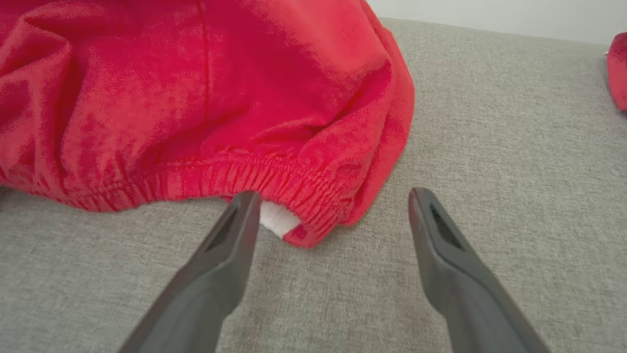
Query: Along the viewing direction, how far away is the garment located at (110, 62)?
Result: 13.7 cm
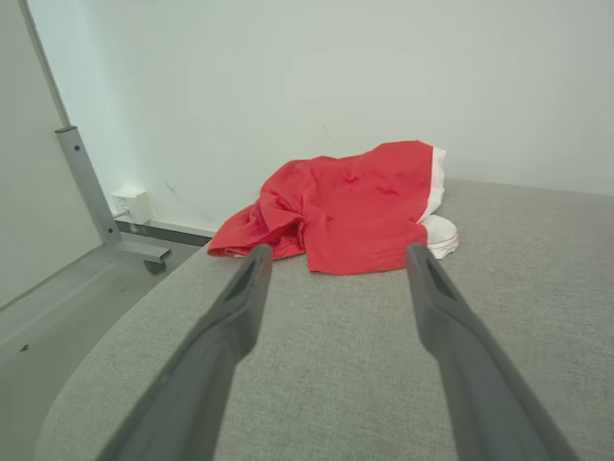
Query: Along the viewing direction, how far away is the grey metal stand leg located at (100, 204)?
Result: 87.7 cm
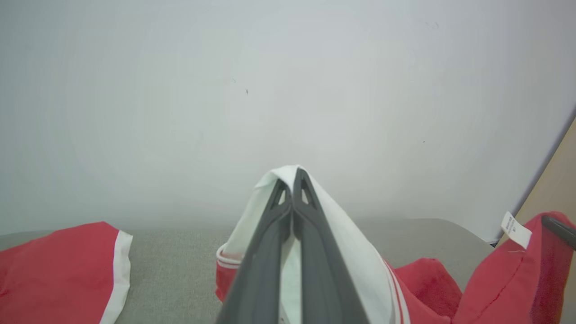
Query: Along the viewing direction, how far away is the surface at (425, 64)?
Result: 58.0 cm
